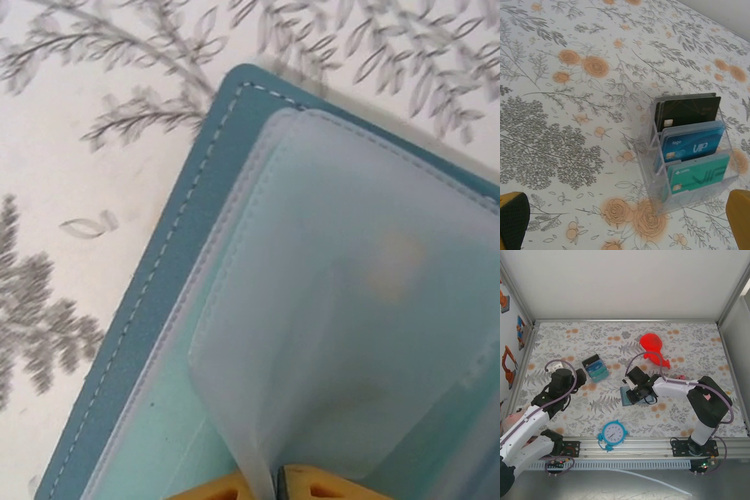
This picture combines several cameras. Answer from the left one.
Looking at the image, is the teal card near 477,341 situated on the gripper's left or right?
Right.
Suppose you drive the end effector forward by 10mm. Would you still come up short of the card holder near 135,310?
Yes.
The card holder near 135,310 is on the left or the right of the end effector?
Left.
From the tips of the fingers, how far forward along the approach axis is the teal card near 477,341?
0.7cm.
